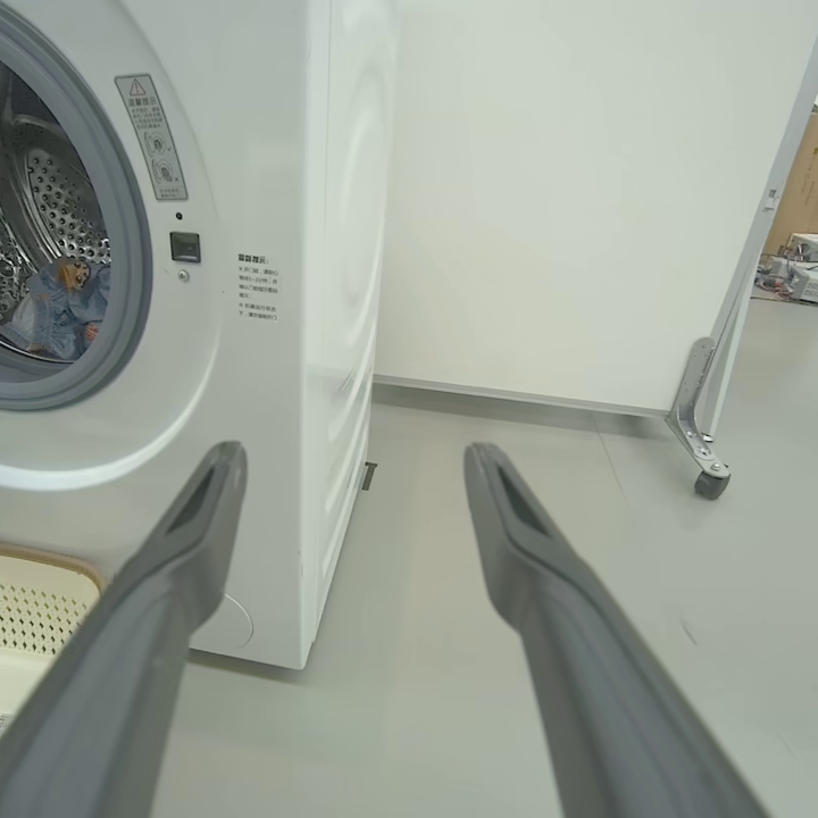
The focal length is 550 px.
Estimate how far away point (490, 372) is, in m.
1.074
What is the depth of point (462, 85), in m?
0.841
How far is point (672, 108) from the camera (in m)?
0.806
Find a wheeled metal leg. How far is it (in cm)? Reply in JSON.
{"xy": [710, 484], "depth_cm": 93.3}
